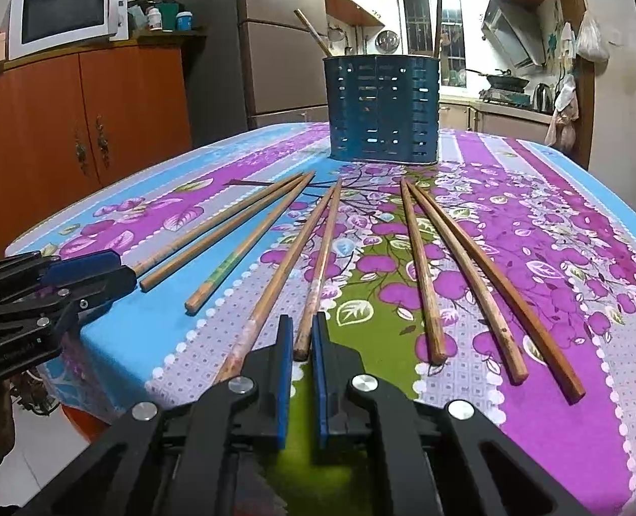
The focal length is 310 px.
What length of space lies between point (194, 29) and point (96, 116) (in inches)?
19.94

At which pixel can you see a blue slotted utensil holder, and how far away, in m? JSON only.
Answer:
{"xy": [383, 109], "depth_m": 0.339}

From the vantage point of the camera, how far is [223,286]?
6.57 inches

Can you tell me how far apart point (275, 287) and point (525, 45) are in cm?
243.3

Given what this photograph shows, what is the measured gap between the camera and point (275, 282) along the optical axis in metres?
0.16

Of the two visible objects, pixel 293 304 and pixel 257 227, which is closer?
pixel 293 304

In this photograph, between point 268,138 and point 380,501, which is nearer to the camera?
point 380,501

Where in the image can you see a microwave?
(65, 14)

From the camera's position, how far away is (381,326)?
13.5cm

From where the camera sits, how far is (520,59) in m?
1.69

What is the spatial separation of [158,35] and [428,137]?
943 mm

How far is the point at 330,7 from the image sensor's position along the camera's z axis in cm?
206.6

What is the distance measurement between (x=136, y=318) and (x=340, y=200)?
0.19 m

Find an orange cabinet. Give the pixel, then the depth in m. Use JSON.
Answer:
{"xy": [65, 120], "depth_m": 0.570}

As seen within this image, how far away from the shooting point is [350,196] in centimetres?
27.6

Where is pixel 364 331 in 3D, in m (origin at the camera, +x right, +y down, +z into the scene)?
(0.020, 0.032, 0.132)

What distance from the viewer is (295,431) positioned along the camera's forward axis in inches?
3.61

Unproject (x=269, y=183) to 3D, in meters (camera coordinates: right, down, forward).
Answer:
(-0.052, -0.080, 0.325)

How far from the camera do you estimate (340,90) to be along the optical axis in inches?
13.66

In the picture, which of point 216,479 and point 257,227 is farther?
point 257,227
